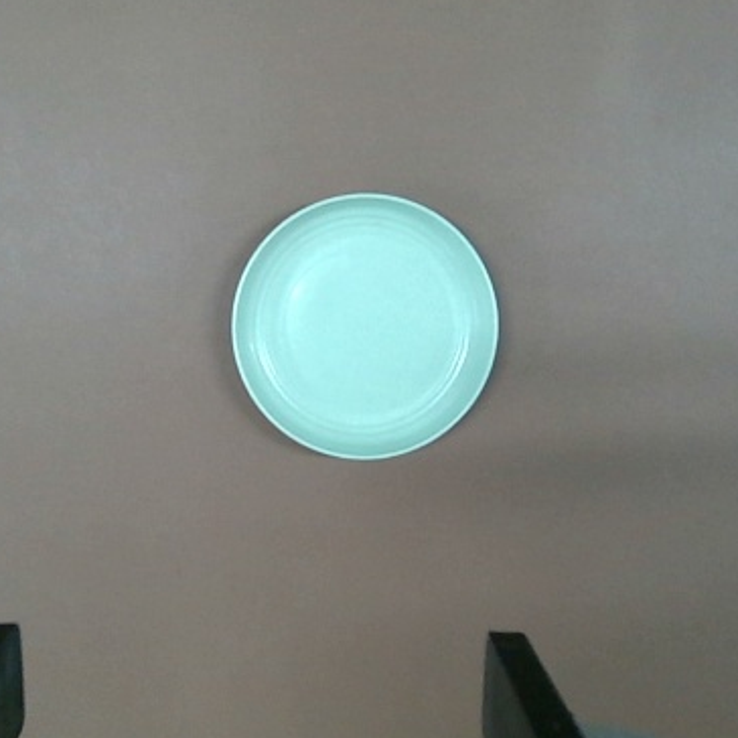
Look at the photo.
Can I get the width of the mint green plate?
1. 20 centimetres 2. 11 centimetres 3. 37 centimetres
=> 1
